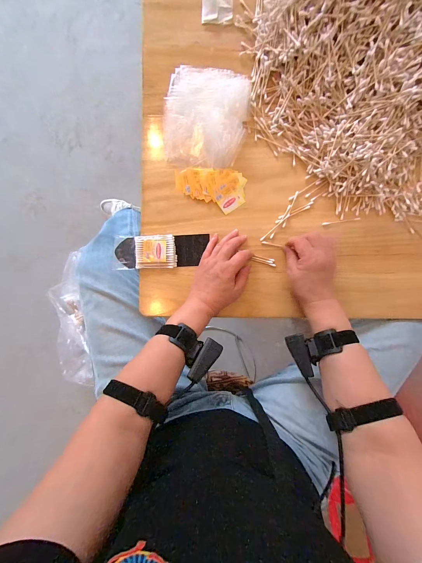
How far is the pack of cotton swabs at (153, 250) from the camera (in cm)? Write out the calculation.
Opposite edges: (135, 251), (175, 251)
Actual size ≈ 7.9 cm
Apparent size = 175 - 135 = 40 px
Focal length ≈ 240 px
Depth = focal length * actual size / apparent size = 240 * 7.9 / 40 = 47.4 cm
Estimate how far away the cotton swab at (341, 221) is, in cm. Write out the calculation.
Opposite edges: (321, 225), (361, 218)
Actual size ≈ 7.7 cm
Apparent size = sqrt((361 - 321)^2 + (225 - 218)^2) = 41 px
Depth = focal length * actual size / apparent size = 240 * 7.7 / 41 = 45.1 cm
